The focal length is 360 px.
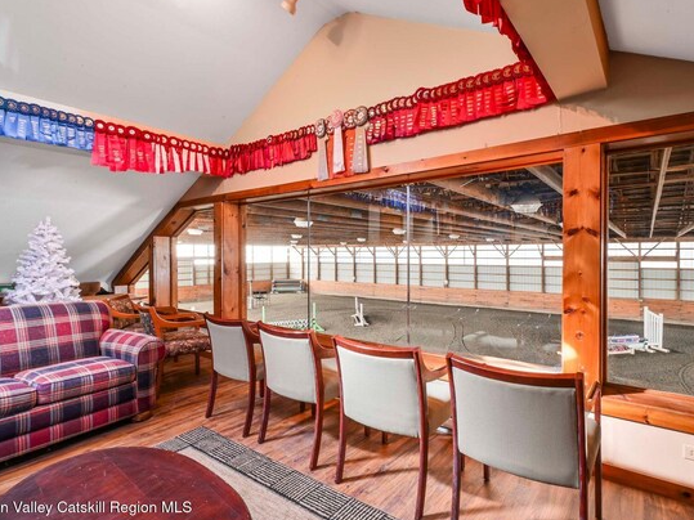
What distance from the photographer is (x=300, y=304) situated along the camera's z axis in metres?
12.7

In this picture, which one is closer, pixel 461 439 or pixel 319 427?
pixel 461 439

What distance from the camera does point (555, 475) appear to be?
1435 mm

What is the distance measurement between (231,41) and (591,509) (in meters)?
4.15

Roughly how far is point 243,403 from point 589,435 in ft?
8.70

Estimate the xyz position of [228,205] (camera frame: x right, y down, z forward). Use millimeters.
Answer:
(-1365, -640, 4244)

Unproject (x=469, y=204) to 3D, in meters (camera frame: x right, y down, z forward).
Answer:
(1.59, -0.72, 4.53)

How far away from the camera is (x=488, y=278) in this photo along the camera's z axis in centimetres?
903

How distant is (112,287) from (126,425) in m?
3.64

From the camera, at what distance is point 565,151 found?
2.05m

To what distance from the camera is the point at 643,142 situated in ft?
6.26

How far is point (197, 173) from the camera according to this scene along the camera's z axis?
4508mm

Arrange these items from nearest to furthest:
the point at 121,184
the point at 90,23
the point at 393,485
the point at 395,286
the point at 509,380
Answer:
the point at 509,380
the point at 393,485
the point at 90,23
the point at 121,184
the point at 395,286

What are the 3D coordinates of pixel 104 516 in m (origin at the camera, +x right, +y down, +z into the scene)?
(-0.78, 0.84, 1.22)

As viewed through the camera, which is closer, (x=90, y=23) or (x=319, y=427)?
(x=319, y=427)

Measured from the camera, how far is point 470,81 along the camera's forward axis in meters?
2.37

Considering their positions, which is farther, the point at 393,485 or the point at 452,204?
the point at 452,204

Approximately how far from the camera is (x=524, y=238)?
610 cm

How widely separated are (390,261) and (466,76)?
346 inches

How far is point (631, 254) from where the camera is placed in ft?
19.7

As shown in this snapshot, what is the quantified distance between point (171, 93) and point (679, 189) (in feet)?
17.7

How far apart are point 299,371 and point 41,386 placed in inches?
64.2

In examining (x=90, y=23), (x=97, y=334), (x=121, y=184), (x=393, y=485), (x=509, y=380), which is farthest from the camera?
(x=121, y=184)
